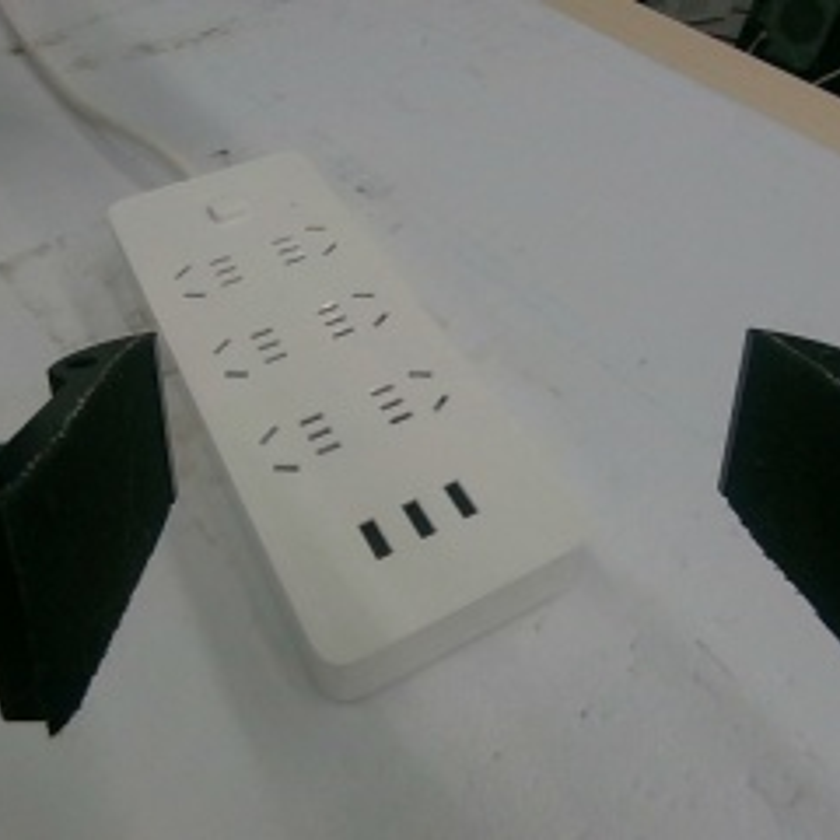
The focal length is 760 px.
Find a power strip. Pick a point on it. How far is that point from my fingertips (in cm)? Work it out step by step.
Where the fingertips would meet: pixel (447, 463), depth: about 11.2 cm
Power strip: pixel (411, 516), depth: about 21.6 cm
Ahead = object depth - fingertip depth = 21.6 - 11.2 = 10.4 cm
Right of the fingertips: about -0.2 cm
Down from the fingertips: about 2.1 cm
Total distance = sqrt(ahead^2 + right^2 + down^2) = sqrt(10.4^2 + (-0.2)^2 + 2.1^2) = 10.6 cm
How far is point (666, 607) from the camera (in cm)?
23.2
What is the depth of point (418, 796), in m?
0.199
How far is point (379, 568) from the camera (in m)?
0.206
